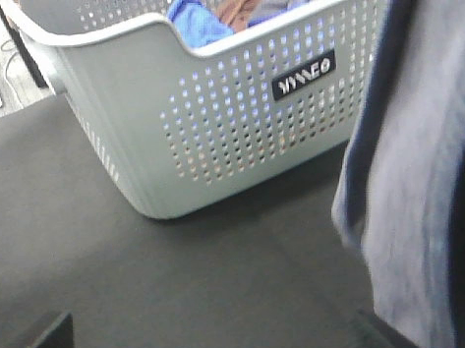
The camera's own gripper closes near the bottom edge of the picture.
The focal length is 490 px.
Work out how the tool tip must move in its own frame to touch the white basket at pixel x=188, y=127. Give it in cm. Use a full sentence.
The fingertips need to go 1 cm left, 0 cm up and 28 cm forward.
